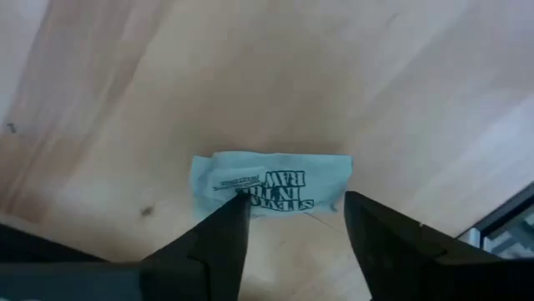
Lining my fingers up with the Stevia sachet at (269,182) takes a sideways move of 1.0 centimeters left.
